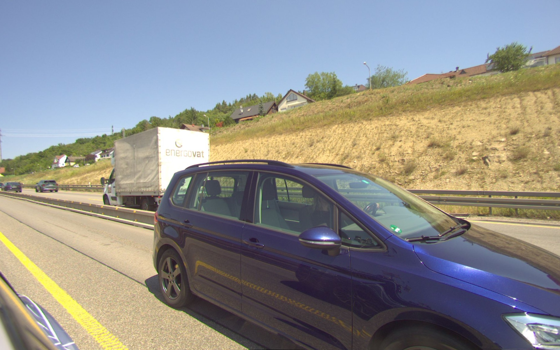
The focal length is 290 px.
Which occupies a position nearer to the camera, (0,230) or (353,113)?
(0,230)

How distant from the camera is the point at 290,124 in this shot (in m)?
31.9

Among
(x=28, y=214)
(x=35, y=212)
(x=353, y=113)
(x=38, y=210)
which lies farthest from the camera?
(x=353, y=113)

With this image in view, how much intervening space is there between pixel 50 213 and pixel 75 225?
5786mm

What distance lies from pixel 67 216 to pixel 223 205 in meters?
11.2

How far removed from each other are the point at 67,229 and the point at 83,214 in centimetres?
394

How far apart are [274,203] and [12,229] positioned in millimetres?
9819

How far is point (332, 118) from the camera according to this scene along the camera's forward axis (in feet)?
93.3

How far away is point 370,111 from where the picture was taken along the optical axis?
86.0 ft

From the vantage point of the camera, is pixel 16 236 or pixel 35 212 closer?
pixel 16 236

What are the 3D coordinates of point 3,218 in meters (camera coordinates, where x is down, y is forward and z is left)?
(1.81, 12.30, 11.50)

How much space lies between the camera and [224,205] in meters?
4.77

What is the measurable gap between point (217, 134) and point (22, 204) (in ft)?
58.0

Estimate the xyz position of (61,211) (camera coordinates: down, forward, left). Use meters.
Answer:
(1.82, 14.34, 10.57)

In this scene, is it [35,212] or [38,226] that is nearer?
[38,226]

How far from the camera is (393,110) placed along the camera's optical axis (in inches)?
960

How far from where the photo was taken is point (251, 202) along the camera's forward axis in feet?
13.1

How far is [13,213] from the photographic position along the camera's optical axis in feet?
46.4

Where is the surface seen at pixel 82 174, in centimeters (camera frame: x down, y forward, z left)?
(14, 6131, 4063)

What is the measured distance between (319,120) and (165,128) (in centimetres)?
2132

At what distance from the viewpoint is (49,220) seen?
11085 millimetres

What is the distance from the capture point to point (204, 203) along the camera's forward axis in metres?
4.44

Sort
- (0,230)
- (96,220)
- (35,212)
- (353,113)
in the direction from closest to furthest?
(0,230)
(96,220)
(35,212)
(353,113)
